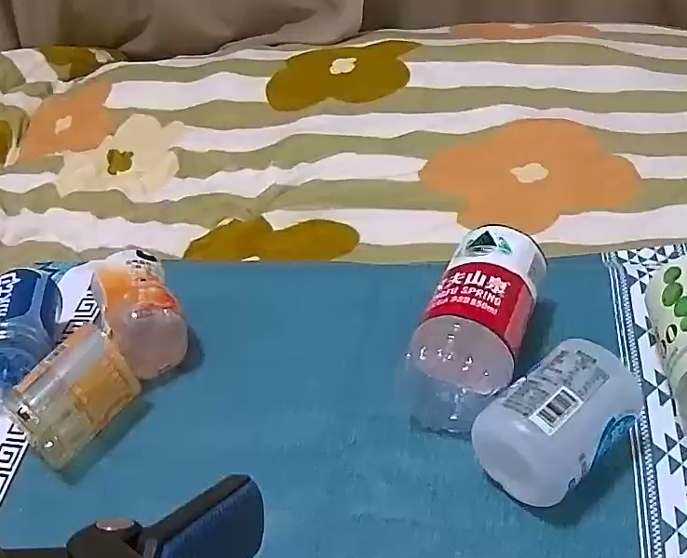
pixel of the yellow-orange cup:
(x=75, y=393)
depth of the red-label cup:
37.2 centimetres
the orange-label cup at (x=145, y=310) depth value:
44.3 centimetres
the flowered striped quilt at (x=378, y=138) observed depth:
104.0 centimetres
